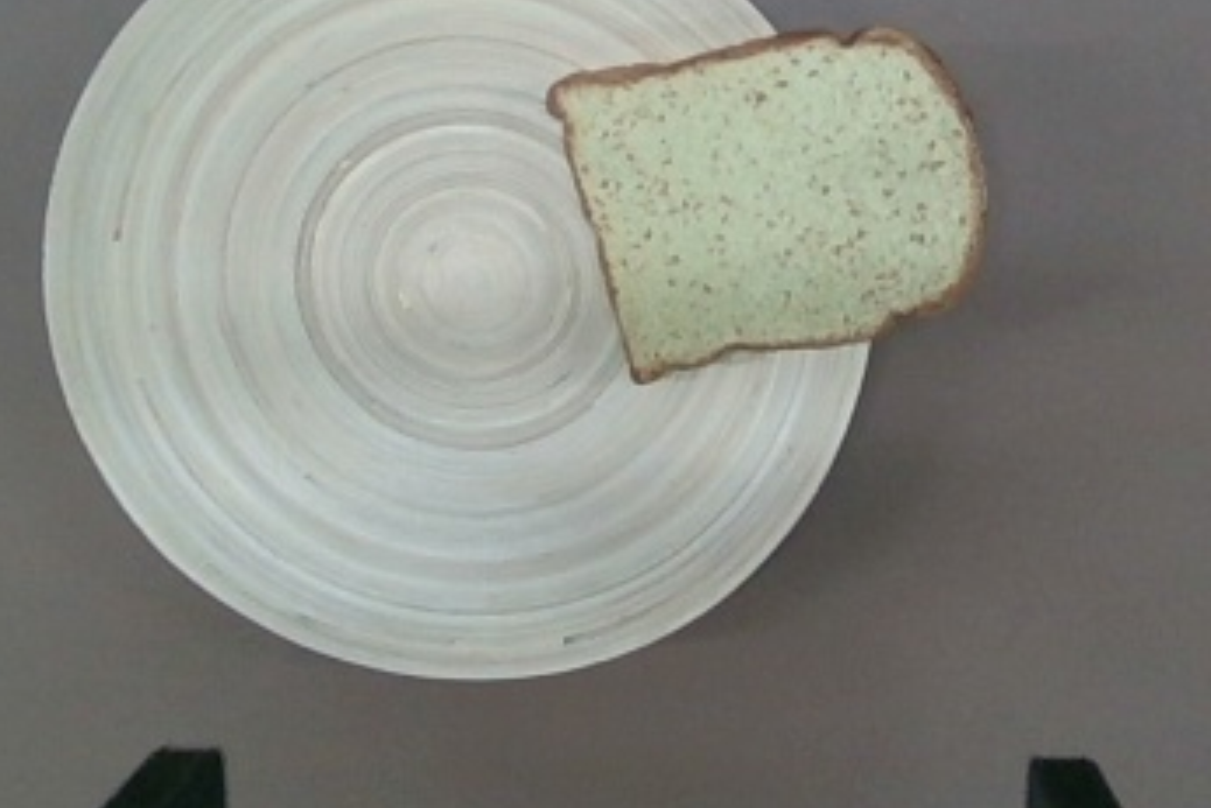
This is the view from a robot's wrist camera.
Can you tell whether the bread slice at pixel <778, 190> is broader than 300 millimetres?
no
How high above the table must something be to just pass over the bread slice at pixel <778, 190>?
70 millimetres
